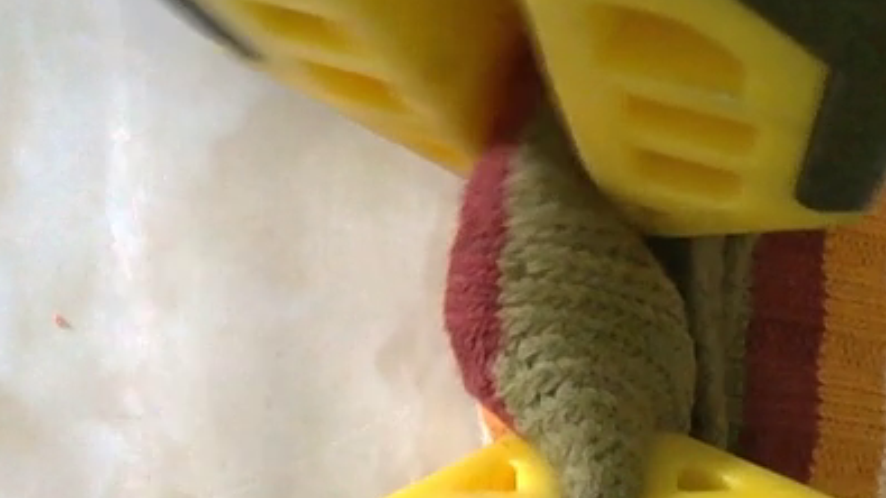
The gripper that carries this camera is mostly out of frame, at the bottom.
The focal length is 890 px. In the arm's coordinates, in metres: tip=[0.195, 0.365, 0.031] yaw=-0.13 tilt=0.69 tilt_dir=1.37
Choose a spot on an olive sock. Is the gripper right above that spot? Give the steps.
Olive sock: at (584, 321)
Where the gripper would land: (566, 464)
Offset right in the picture ~ 0.000 m
Offset up in the picture ~ 0.016 m
Picture right, in the arm's axes = (cos(yaw), sin(yaw)) = (cos(-0.13), sin(-0.13)) = (0.992, -0.130)
Picture up, in the arm's axes = (-sin(yaw), cos(yaw)) = (0.130, 0.992)
Move = offset right * picture right + offset up * picture up = 0.000 * (0.992, -0.130) + 0.016 * (0.130, 0.992) = (0.002, 0.016) m
Goal = tip + move = (0.195, 0.365) + (0.002, 0.016) = (0.197, 0.381) m
Distance to move = sqrt(0.002**2 + 0.016**2) = 0.016 m
Lined up (within 0.02 m)? 0.016 < 0.02, so yes
